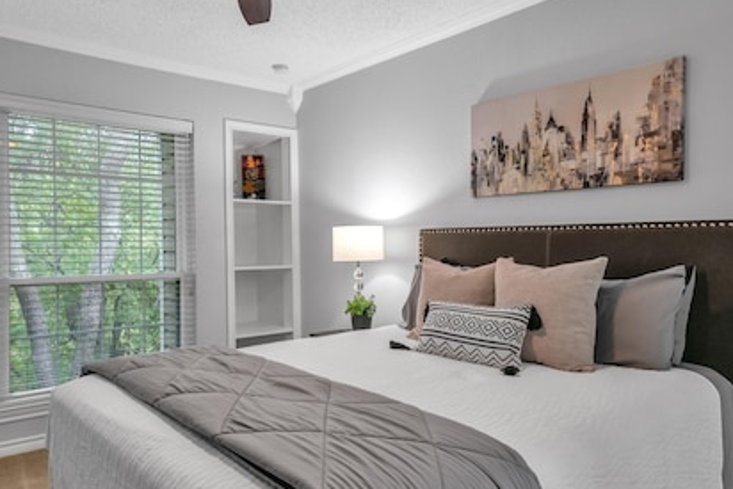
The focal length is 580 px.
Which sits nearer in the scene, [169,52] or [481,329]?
[481,329]

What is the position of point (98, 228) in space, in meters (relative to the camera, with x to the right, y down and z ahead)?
(-1.73, -0.10, 3.59)

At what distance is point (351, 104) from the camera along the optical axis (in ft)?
13.8

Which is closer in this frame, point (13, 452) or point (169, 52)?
point (13, 452)

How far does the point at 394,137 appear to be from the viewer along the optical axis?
12.7 ft

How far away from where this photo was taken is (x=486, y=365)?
232cm

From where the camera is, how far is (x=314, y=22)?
338cm

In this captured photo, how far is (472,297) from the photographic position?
110 inches

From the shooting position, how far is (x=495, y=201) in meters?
3.28

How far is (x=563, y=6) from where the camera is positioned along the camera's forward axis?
3.01 metres

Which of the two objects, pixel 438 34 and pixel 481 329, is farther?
pixel 438 34

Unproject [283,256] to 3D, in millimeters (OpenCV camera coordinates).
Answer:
(-693, 108, 4713)

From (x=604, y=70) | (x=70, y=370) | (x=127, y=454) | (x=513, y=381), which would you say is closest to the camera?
(x=127, y=454)

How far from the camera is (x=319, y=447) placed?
1282mm

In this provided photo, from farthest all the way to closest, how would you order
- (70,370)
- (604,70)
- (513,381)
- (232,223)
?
(232,223)
(70,370)
(604,70)
(513,381)

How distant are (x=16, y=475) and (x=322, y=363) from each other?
1.92 m

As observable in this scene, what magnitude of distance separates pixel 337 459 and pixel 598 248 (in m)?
1.95

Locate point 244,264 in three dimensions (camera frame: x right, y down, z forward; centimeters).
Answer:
(-105, 17, 483)

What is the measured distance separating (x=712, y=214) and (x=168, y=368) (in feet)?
7.43

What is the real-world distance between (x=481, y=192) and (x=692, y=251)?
113 cm

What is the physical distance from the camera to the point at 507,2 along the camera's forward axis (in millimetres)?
3178

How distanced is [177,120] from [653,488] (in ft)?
11.5

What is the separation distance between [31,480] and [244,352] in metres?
1.48
